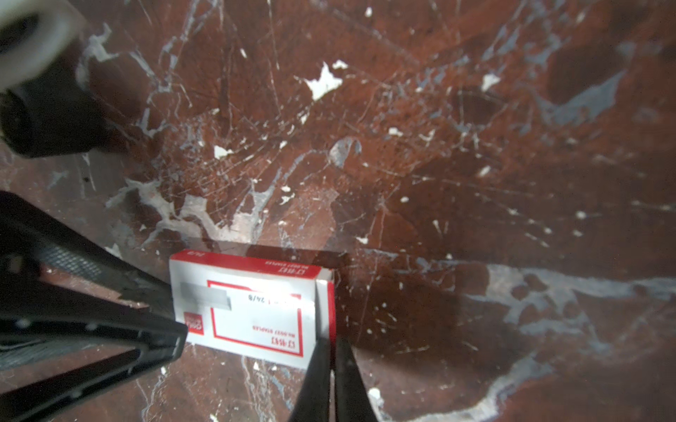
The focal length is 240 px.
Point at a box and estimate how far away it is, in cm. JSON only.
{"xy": [257, 308], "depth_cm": 9.6}
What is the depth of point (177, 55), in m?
0.096
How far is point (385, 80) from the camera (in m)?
0.078
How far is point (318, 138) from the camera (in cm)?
8.8
